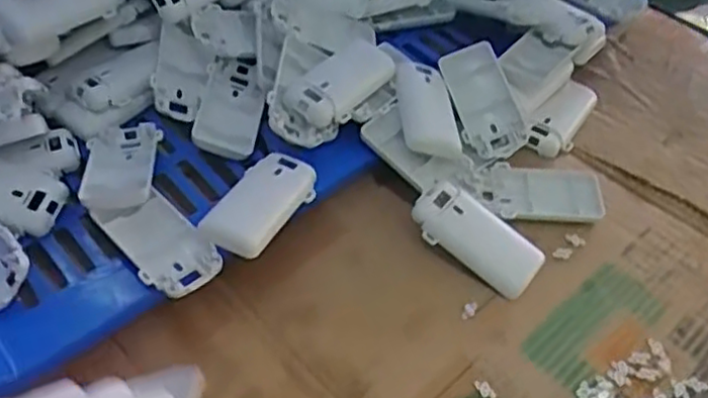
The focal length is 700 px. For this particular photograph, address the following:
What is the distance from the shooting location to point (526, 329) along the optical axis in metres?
0.462

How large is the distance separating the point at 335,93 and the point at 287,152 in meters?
0.056

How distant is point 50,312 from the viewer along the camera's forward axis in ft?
1.429

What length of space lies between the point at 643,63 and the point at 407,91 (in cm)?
25.9

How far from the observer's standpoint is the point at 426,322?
0.461 metres

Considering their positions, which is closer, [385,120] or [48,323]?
[48,323]

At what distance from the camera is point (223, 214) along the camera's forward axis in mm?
461

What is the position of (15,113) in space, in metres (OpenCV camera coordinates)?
(-0.225, -0.057, 0.467)

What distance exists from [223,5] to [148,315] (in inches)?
10.25

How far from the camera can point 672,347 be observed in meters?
0.452

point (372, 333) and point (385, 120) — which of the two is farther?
point (385, 120)

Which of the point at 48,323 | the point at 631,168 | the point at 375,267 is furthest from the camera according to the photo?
the point at 631,168

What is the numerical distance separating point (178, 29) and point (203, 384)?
10.92 inches

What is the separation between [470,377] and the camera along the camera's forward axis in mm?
440

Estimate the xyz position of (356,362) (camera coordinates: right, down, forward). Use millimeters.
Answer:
(2, 104, 445)

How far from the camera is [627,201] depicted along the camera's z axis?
53.8 cm

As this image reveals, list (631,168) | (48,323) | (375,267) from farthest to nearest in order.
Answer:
1. (631,168)
2. (375,267)
3. (48,323)

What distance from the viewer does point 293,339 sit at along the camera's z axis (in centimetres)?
45.7

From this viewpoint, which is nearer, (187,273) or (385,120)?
(187,273)

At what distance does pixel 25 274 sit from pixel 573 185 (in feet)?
1.263

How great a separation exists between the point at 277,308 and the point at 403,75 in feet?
0.686

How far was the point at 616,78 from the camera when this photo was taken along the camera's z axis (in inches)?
25.23

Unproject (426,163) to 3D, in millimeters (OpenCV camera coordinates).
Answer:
(54, -27, 524)
